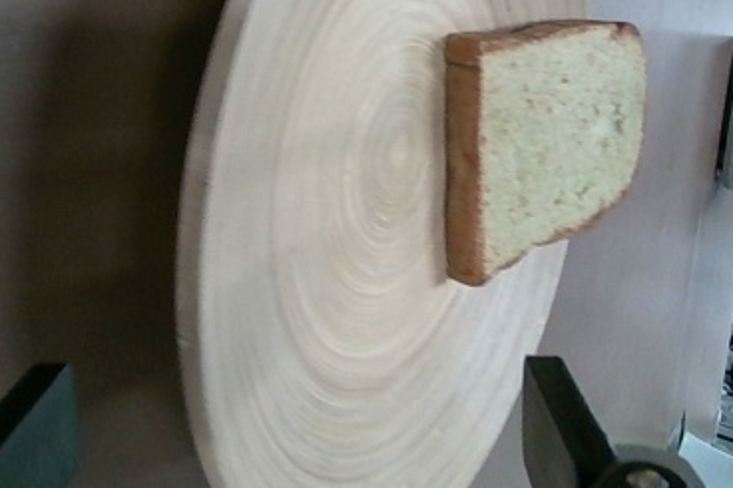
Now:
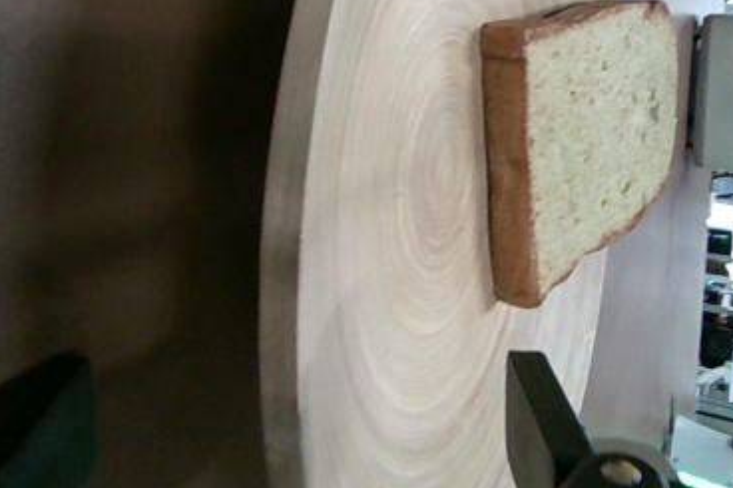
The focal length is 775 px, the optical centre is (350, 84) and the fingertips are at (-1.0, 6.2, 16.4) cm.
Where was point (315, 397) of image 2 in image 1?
[232, 317]
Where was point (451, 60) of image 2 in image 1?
[410, 63]
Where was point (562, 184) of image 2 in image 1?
[514, 180]
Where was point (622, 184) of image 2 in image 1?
[579, 186]
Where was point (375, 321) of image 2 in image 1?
[313, 273]
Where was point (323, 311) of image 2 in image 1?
[252, 251]
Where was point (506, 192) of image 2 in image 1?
[460, 182]
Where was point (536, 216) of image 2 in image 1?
[485, 205]
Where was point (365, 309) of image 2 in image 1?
[303, 261]
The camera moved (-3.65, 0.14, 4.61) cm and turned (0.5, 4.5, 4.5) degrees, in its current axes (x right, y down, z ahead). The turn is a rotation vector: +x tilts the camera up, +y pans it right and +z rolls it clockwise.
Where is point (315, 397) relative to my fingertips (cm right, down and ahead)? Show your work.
In image 1: (232, 317)
Lens distortion: small
Without the rotation = (232, 317) rotated by (-0.5, -4.5, -4.5) degrees = (188, 339)
Parallax in x = 188 - 315 = -127 px
Pixels from centre = 188 - 350 = -162 px
Depth = (focal length * move right - pixels from centre * move ahead) / parallax = (775 * (-3.65) - (-162) * 4.61) / (-127) = (-2828.75 - (-746.82)) / (-127) = -2081.93 / (-127) = 16.4 cm
Right of the camera = (x - centre x) * depth / focal length = (315 - 350) * 16.4 / 775 = -0.7 cm
Down from the camera = (y - centre y) * depth / focal length = (397 - 84) * 16.4 / 775 = 6.6 cm
Offset = (right, down, depth) - fingertips = (-0.7, 6.6, 16.4) - (-1.0, 6.2, 16.4) = (0.3, 0.4, 0.0) cm
Would closing now pinch that exact spot? yes
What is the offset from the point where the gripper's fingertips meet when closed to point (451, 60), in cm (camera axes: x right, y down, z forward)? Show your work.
In image 1: (410, 63)
Lens distortion: small
Without the rotation = (410, 63) rotated by (-0.5, -4.5, -4.5) degrees = (348, 68)
Parallax in x = 348 - 451 = -103 px
Pixels from centre = 348 - 350 = -2 px
Depth = (focal length * move right - pixels from centre * move ahead) / parallax = (775 * (-3.65) - (-2) * 4.61) / (-103) = (-2828.75 - (-9.22)) / (-103) = -2819.53 / (-103) = 27.4 cm
Right of the camera = (x - centre x) * depth / focal length = (451 - 350) * 27.4 / 775 = 3.6 cm
Down from the camera = (y - centre y) * depth / focal length = (60 - 84) * 27.4 / 775 = -0.8 cm
Offset = (right, down, depth) - fingertips = (3.6, -0.8, 27.4) - (-1.0, 6.2, 16.4) = (4.6, -7.0, 11.0) cm
Would closing now pinch that exact spot? no
